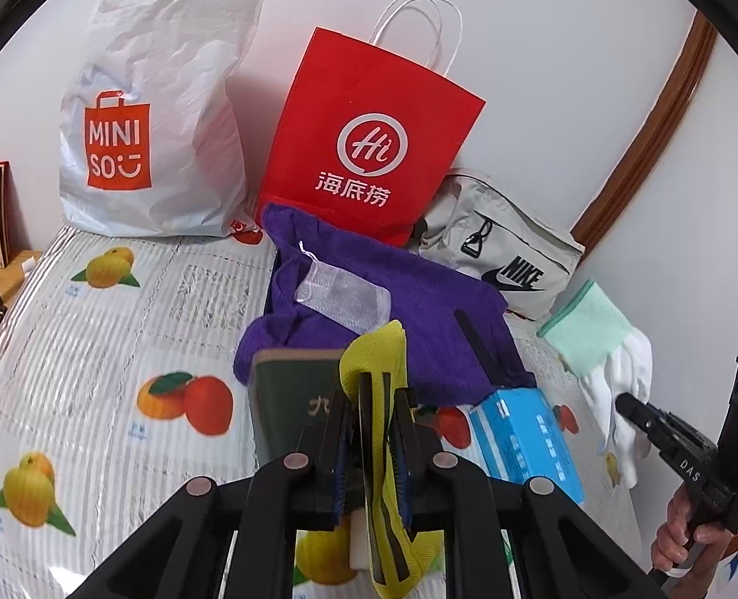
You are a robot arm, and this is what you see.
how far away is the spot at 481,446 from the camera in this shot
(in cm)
30.7
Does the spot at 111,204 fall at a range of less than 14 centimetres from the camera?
no
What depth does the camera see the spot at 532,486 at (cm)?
6.2
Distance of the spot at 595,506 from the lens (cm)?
29.5
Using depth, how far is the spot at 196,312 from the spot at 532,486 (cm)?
30.4
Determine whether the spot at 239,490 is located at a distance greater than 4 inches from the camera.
no
